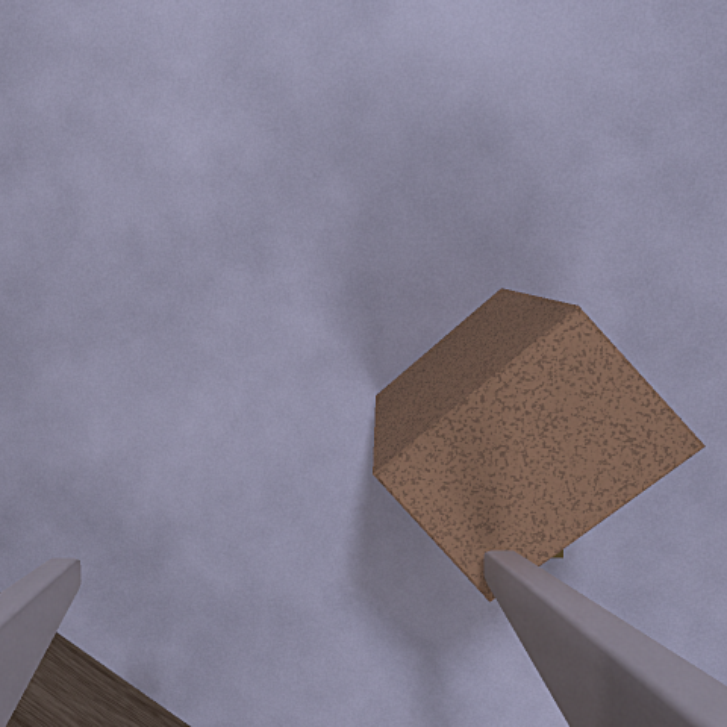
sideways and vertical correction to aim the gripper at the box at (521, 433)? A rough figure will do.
Move the gripper 55 mm to the right and 31 mm up.
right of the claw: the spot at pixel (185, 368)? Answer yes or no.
no
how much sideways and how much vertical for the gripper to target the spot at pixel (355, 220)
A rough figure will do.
Just 27 mm to the right and 92 mm up.
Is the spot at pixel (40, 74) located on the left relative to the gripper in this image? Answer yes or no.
yes
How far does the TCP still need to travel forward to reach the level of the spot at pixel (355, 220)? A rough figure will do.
Something like 96 mm.
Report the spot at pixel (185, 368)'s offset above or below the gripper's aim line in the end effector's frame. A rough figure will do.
Looks like 35 mm up.
